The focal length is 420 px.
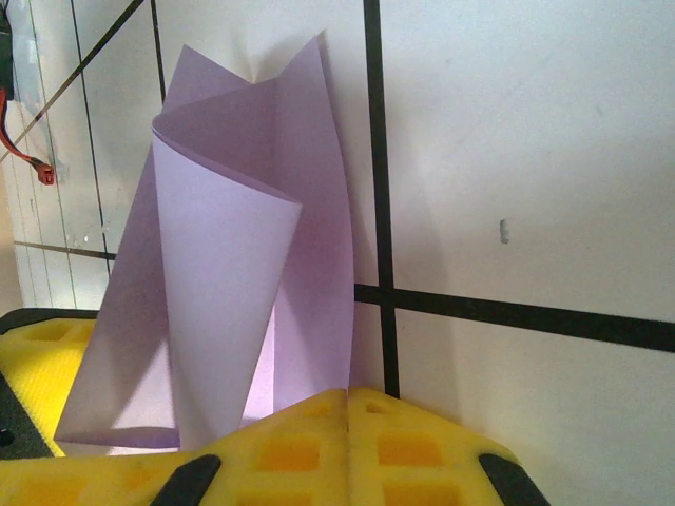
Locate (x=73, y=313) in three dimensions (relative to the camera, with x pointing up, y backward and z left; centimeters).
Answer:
(-1.8, -13.5, 8.6)

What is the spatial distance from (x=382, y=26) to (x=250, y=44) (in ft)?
0.148

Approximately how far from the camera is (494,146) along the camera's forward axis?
0.065m

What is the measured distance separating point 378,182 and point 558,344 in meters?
0.043

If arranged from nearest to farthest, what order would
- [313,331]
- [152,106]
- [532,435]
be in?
[532,435] → [313,331] → [152,106]

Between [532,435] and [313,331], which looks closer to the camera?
[532,435]

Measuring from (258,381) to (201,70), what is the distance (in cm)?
8.2

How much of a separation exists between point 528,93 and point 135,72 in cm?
16.0

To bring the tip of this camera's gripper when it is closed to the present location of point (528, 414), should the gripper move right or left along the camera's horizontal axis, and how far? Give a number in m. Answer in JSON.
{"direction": "right", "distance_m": 0.029}

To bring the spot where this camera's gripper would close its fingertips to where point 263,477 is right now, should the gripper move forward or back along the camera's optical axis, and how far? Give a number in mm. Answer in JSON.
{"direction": "back", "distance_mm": 34}

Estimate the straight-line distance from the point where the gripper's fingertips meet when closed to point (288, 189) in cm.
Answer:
5.3

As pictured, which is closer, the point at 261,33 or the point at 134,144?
the point at 261,33

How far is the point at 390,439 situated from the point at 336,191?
5.0 cm

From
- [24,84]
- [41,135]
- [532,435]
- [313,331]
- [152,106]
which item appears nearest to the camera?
[532,435]

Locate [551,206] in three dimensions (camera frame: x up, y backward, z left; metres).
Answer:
(0.008, -0.060, -0.031)

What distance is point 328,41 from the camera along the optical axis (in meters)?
0.088

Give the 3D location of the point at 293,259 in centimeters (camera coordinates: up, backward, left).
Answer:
(-0.1, -10.3, 1.1)

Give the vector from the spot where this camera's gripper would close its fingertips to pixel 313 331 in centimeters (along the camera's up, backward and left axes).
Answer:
(1.7, -0.7, 0.8)

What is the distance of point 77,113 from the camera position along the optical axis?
23.4 centimetres

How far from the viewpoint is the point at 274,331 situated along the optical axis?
11.1cm

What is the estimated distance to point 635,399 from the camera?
0.184 feet

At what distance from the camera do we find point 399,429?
71 millimetres

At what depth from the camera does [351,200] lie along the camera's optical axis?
0.089 metres

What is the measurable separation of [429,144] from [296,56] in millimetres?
42

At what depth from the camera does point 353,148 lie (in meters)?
0.087

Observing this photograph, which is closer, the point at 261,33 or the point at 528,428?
the point at 528,428

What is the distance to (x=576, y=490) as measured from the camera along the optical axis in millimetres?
63
